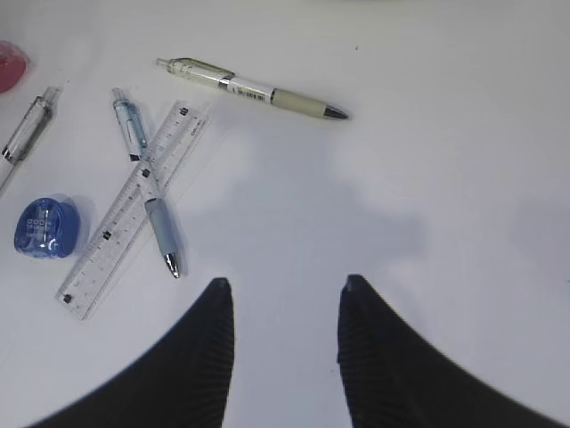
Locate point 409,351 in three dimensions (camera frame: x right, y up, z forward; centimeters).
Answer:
(2.2, -2.8, 8.0)

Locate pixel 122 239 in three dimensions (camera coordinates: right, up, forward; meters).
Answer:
(-0.112, -0.029, 0.300)

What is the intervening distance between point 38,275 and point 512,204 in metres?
0.32

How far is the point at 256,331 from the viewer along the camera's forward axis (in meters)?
0.28

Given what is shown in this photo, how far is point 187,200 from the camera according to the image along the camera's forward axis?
0.995ft

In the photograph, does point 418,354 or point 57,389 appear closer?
point 418,354

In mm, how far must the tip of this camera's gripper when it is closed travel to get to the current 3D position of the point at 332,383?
168

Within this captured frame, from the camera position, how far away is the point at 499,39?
11.86 inches

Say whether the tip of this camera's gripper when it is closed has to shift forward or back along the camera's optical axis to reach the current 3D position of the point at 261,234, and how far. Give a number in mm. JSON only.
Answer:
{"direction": "forward", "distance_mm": 169}

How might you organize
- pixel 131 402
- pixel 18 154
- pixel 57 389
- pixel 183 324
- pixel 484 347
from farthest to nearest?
pixel 18 154, pixel 57 389, pixel 484 347, pixel 183 324, pixel 131 402

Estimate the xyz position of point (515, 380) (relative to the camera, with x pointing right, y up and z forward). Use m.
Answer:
(0.130, -0.104, 0.249)

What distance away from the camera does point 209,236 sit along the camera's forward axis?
295 mm

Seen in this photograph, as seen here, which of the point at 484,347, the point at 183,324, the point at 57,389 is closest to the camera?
the point at 183,324

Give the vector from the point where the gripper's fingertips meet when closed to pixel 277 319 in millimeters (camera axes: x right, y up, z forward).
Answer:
(-4, -52, 154)

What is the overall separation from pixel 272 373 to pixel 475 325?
0.12 metres

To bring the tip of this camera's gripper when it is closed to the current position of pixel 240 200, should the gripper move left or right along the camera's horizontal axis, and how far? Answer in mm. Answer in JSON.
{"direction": "left", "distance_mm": 30}

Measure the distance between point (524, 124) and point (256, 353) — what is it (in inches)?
8.83

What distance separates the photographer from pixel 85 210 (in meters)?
0.31

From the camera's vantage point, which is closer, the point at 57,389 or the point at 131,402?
the point at 131,402

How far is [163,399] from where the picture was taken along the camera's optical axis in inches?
2.59

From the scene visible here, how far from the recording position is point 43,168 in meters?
0.33

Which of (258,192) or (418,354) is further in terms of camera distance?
(258,192)

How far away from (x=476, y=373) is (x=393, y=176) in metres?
0.13

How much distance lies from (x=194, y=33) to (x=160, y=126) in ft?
0.26

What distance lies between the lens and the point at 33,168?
0.33 metres

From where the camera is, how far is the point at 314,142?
0.30 meters

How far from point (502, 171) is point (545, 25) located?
110 millimetres
